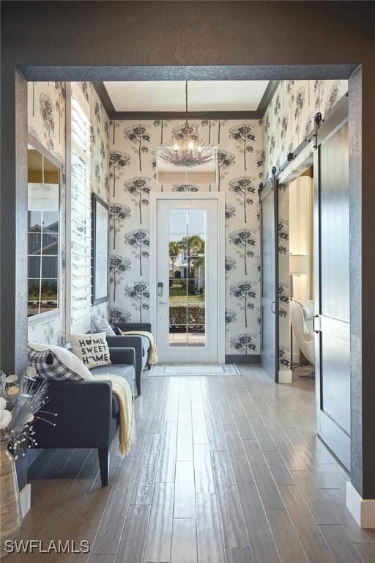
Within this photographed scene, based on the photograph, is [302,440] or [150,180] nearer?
[302,440]

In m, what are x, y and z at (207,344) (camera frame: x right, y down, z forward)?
(0.29, 0.92, 6.64)

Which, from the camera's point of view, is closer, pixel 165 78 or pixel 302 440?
pixel 165 78

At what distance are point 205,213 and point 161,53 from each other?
4376 mm

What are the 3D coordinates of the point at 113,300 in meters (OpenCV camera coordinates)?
(-1.08, 0.27, 6.61)

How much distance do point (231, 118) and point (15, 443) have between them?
5.61 metres

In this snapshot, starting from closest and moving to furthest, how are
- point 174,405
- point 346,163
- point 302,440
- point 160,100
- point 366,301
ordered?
1. point 366,301
2. point 346,163
3. point 302,440
4. point 174,405
5. point 160,100

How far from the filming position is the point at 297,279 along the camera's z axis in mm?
7023

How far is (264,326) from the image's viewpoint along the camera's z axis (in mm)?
6312

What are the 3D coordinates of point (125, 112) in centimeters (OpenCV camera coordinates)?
(-89, -243, 655)

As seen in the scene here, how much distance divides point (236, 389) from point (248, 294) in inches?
72.9

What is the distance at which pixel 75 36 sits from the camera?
7.57 ft

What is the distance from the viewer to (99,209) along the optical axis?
18.8 ft

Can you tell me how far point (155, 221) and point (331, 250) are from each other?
12.2 feet

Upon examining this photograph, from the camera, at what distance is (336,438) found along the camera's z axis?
10.3 ft

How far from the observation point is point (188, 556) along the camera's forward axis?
204 centimetres

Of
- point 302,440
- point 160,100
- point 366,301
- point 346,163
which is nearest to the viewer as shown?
point 366,301

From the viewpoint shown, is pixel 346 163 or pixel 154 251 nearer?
pixel 346 163

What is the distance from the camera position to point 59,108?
4.04 meters

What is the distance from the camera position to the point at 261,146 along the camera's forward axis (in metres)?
6.66

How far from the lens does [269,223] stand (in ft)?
19.3

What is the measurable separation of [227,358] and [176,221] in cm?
213

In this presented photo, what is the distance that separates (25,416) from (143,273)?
14.6 ft
